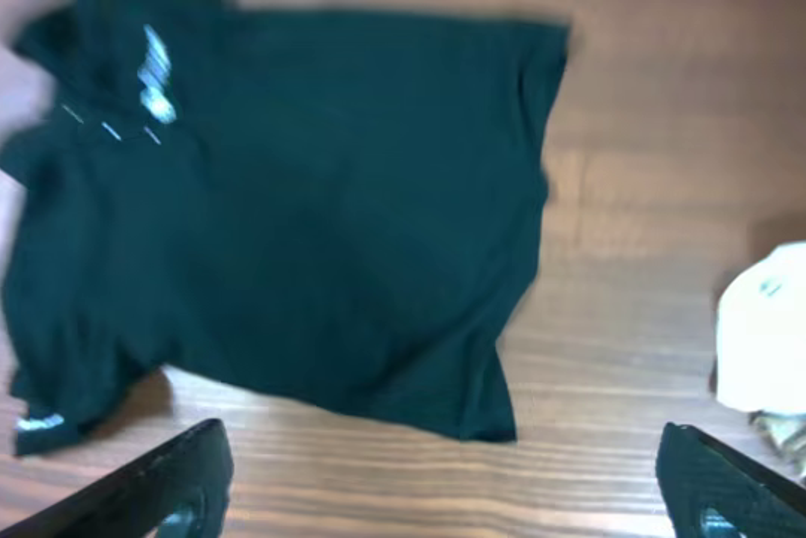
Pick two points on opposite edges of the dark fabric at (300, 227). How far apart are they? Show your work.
True span: about 52.6 cm
Endpoints: (18, 227), (539, 227)
Span in pixels = 539 - 18 = 521 px
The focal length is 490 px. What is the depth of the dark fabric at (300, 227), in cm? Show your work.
Depth = focal length * true span / span in pixels = 490 * 52.6 / 521 = 49.5 cm
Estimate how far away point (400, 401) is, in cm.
44.0
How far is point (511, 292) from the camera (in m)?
0.445
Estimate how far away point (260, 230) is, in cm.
47.4
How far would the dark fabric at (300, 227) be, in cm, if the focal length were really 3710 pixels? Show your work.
Depth = focal length * true span / span in pixels = 3710 * 52.6 / 521 = 374.6 cm
